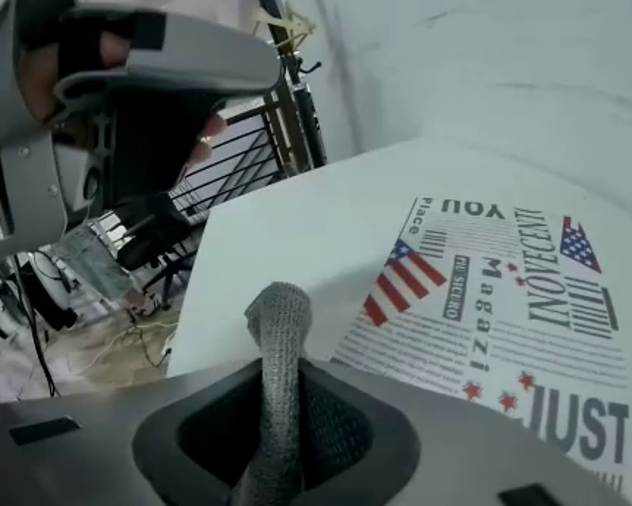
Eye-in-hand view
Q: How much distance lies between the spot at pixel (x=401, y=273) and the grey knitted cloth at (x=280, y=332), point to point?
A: 10.2cm
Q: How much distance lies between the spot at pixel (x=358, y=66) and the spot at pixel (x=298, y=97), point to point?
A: 24.1cm
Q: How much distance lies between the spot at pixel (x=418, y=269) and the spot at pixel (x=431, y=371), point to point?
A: 7.6cm
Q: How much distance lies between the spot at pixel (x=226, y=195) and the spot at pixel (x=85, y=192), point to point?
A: 324.0cm
